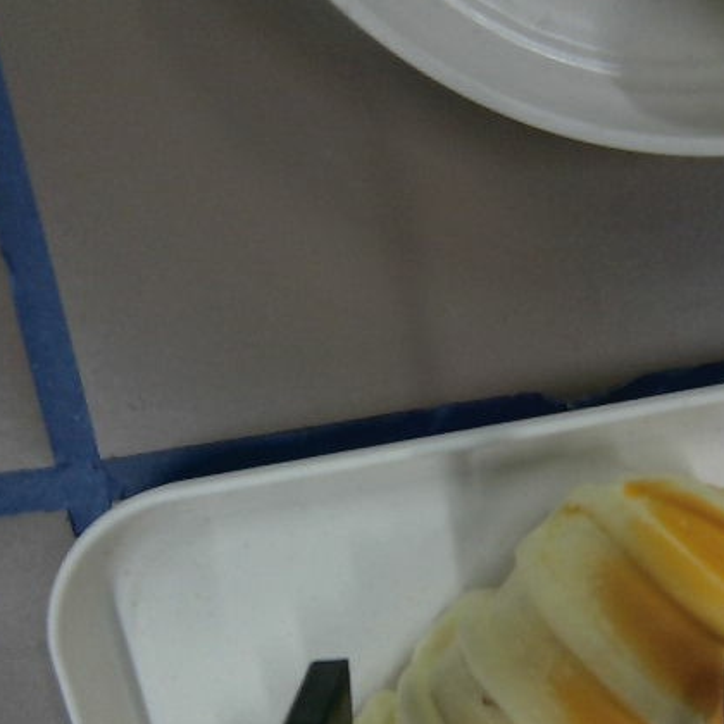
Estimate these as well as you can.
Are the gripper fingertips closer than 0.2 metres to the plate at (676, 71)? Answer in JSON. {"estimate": true}
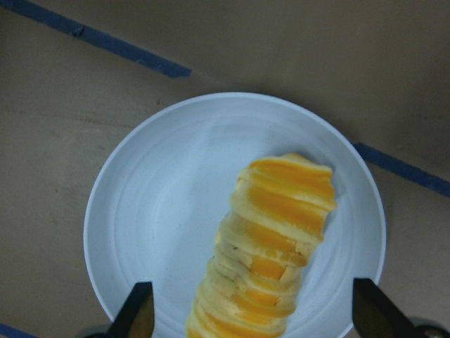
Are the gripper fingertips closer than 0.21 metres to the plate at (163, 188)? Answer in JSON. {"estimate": true}
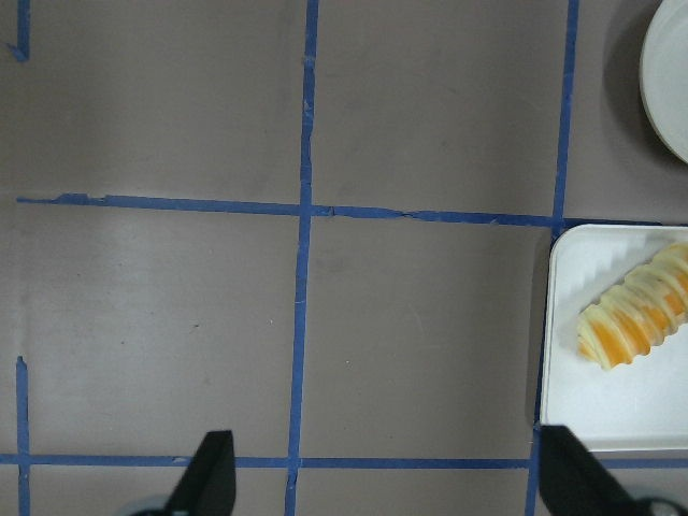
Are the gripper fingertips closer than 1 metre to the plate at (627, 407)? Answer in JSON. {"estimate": true}
